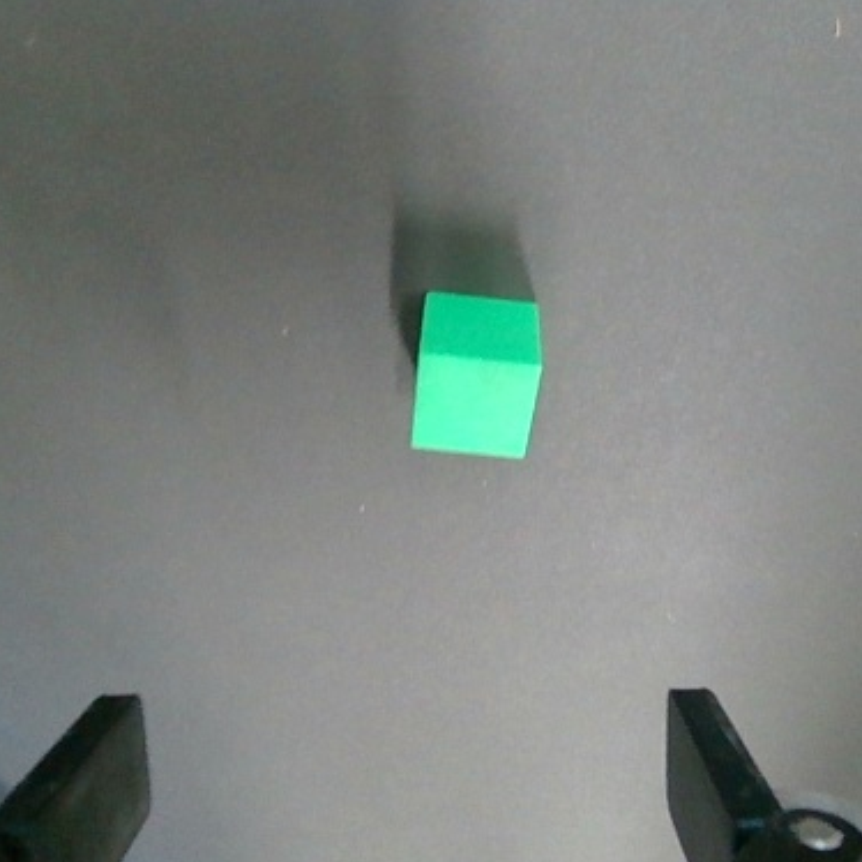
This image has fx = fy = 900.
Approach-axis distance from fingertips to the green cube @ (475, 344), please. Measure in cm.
10.0 centimeters.
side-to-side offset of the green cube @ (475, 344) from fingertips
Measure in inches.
Right: 0.5 inches.
